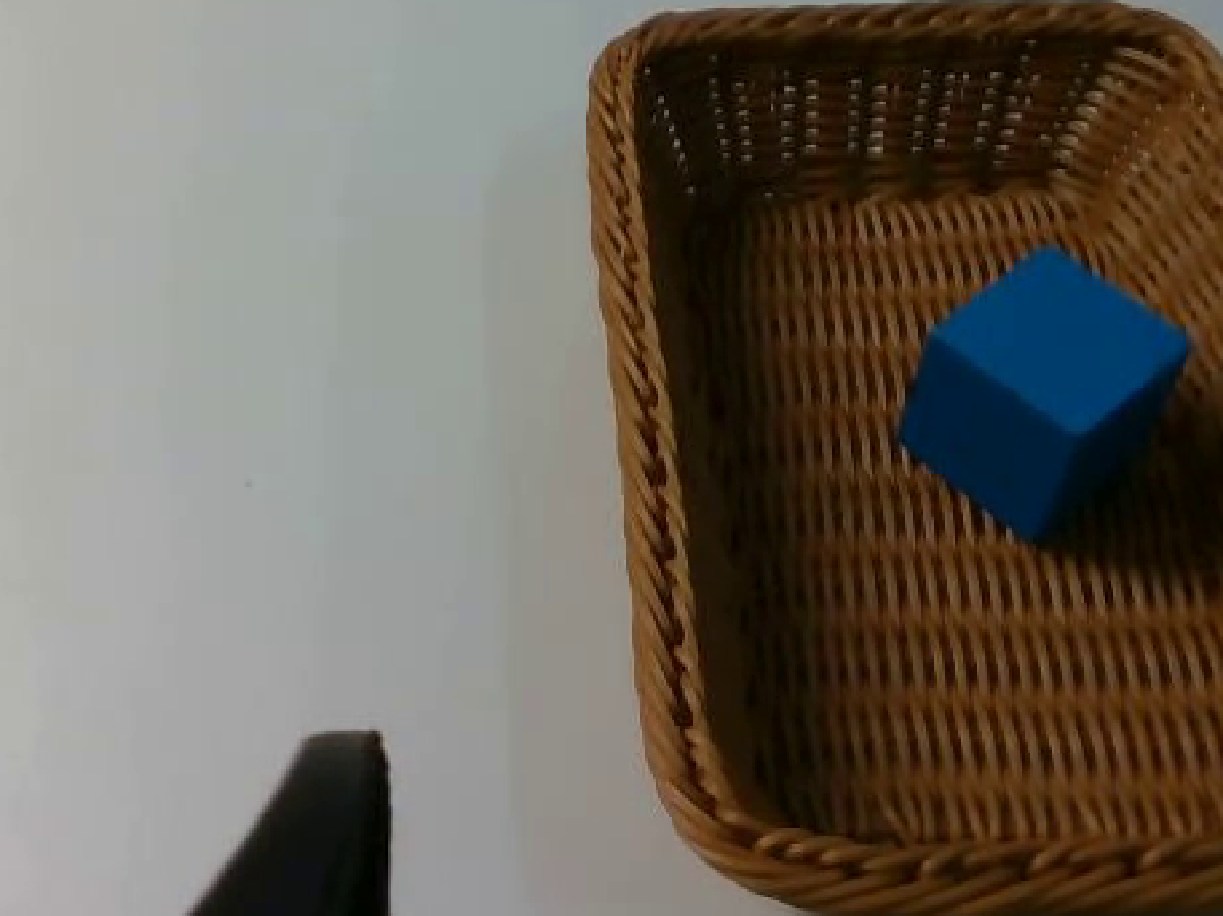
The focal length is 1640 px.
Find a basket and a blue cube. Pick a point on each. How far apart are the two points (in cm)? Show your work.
Basket: at (919, 713), depth ≈ 43.0 cm
Blue cube: at (1050, 373), depth ≈ 43.4 cm
Offset across the image ≈ 9.5 cm
Depth offset = 43.4 − 43.0 = 0.4 cm
Distance = √(offset across the image² + depth offset²) = √(9.5² + 0.4²) = 9.5 cm
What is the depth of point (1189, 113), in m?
0.510
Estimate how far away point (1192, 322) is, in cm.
49.1
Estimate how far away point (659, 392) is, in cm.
43.1
